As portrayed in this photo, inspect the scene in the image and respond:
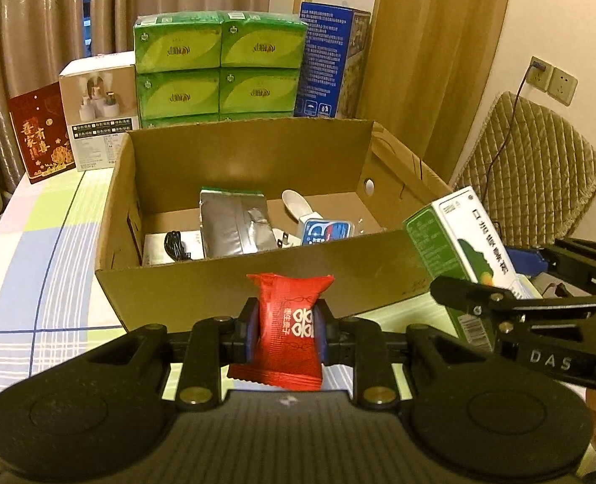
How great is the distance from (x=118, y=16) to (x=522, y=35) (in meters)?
1.482

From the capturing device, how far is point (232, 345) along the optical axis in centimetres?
10.2

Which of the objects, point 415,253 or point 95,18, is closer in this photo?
point 415,253

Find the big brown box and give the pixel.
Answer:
(252,290)

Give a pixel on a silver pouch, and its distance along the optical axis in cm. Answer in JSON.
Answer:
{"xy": [233, 225], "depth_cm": 34.5}

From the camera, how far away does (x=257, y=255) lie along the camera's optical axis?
8.27 inches

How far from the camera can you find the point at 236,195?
1.280ft

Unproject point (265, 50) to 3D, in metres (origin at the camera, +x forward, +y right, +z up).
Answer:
(0.423, -0.049, 0.297)

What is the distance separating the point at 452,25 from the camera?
2.066 ft

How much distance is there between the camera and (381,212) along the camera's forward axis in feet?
1.453

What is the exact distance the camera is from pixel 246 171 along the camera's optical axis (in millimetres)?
408

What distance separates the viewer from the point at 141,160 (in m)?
0.340

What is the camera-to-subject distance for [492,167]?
0.817 metres

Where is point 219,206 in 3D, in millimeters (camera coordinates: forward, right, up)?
(366, -93, 42)

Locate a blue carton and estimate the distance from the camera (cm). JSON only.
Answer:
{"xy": [328, 59], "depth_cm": 46.8}

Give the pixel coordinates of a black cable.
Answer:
(175, 246)

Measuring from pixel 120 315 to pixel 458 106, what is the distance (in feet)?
3.409

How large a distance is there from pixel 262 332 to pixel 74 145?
0.496 metres

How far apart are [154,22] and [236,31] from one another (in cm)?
12.5

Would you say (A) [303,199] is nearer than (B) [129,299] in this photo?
No

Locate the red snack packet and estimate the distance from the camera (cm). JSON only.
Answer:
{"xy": [288, 328], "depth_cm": 14.2}
